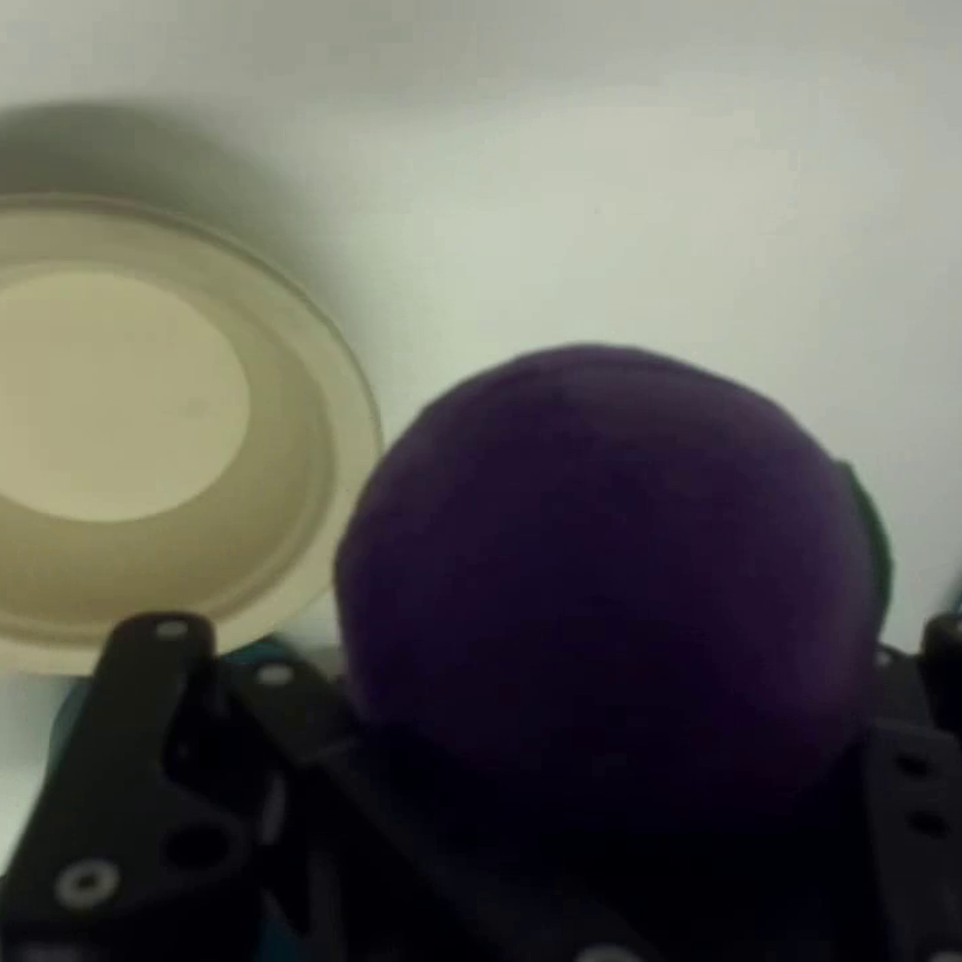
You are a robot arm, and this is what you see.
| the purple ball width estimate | 55 millimetres. |
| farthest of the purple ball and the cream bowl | The cream bowl. |
